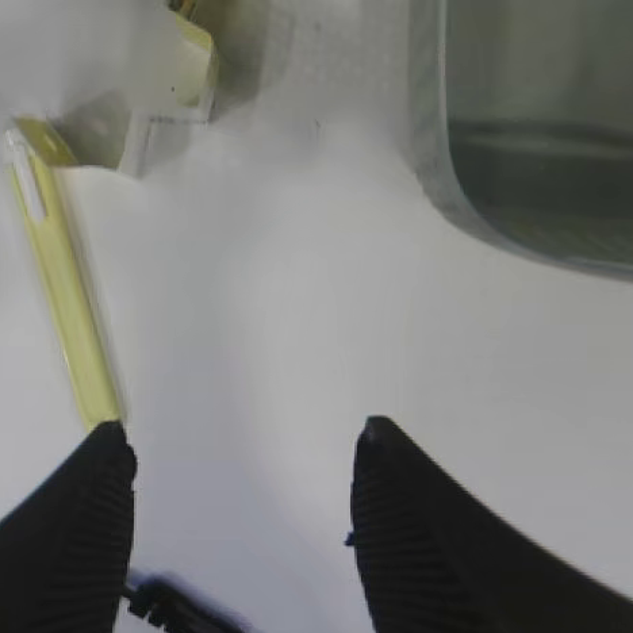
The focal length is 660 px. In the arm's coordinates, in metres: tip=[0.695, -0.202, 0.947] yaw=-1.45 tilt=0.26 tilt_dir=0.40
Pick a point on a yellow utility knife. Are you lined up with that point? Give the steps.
Yellow utility knife: pixel (38, 149)
Spot straight below the gripper: (256, 296)
Offset right in the picture ~ -0.079 m
Offset up in the picture ~ 0.058 m
Picture right, in the arm's axes = (cos(yaw), sin(yaw)) = (cos(-1.45), sin(-1.45)) = (0.121, -0.993)
Picture up, in the arm's axes = (-sin(yaw), cos(yaw)) = (0.993, 0.121)
Move = offset right * picture right + offset up * picture up = -0.079 * (0.121, -0.993) + 0.058 * (0.993, 0.121) = (0.048, 0.085) m
New position = tip + move = (0.695, -0.202) + (0.048, 0.085) = (0.743, -0.117) m
Distance to move = sqrt(0.048**2 + 0.085**2) = 0.098 m
Lined up (within 0.02 m)? 0.098 >= 0.02, so no
